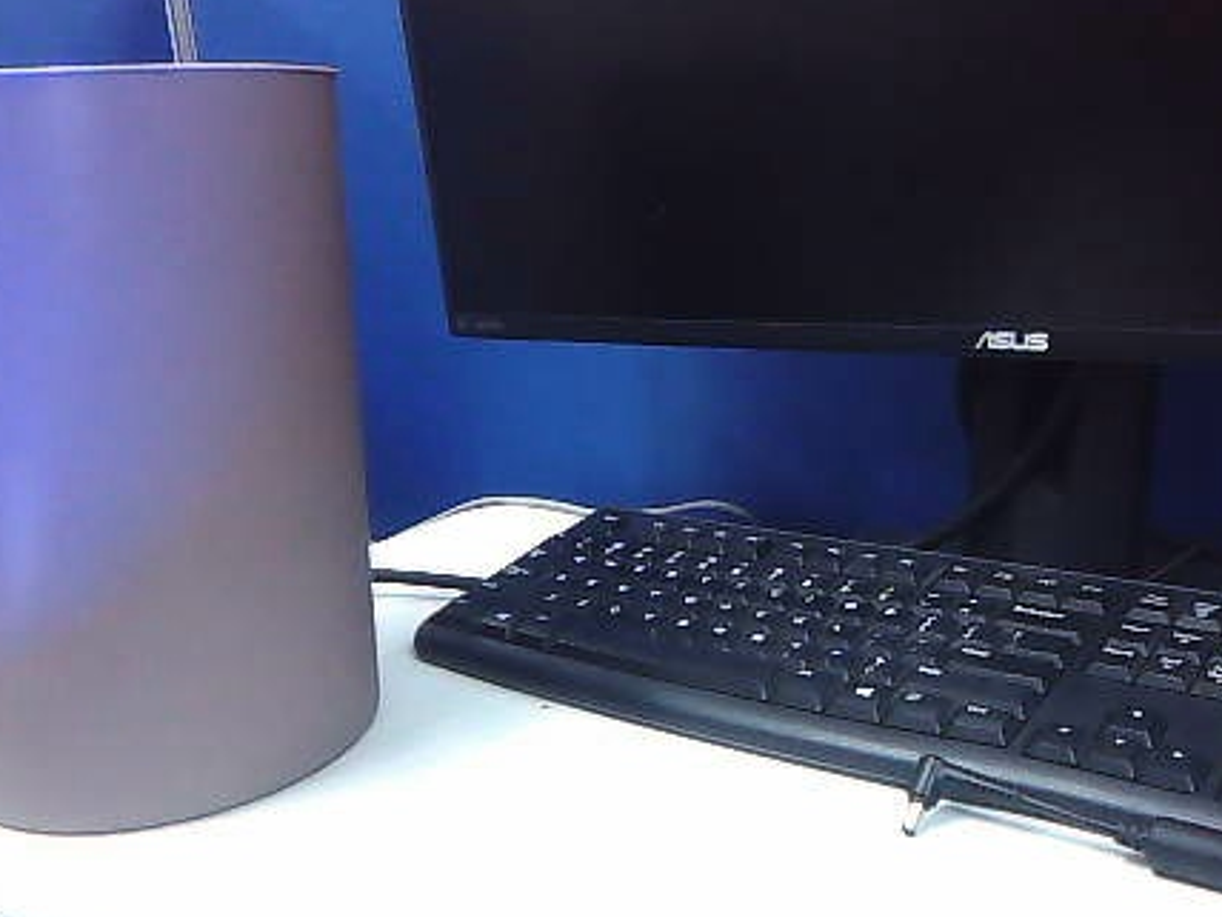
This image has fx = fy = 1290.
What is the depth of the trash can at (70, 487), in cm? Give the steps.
Actual size ≈ 25.5 cm
Edges: (40, 69), (96, 832)
Size in the image = √((96 − 40)² + (832 − 69)²) = 765 px
Distance = focal length × actual size ÷ size in the image = 1290 × 25.5 ÷ 765 = 43.0 cm
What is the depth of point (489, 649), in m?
0.577
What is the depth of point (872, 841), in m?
0.433
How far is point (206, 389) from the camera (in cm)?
43.0
